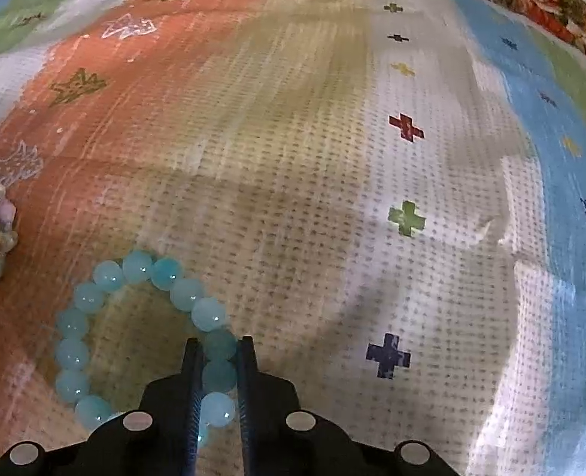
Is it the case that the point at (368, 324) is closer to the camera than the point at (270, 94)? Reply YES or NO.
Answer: YES
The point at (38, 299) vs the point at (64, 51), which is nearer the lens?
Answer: Between the point at (38, 299) and the point at (64, 51), the one closer to the camera is the point at (38, 299).
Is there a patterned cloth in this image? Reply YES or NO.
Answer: YES
